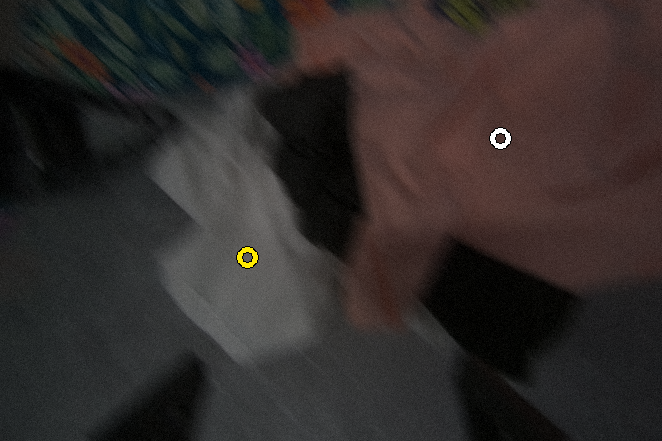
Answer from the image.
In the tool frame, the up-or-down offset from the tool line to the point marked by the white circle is 2.3 inches up.
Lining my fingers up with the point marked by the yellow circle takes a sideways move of 2.4 inches to the left.
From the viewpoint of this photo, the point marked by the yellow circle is 7.9 inches away.
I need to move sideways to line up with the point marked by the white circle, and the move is 4.4 inches to the right.
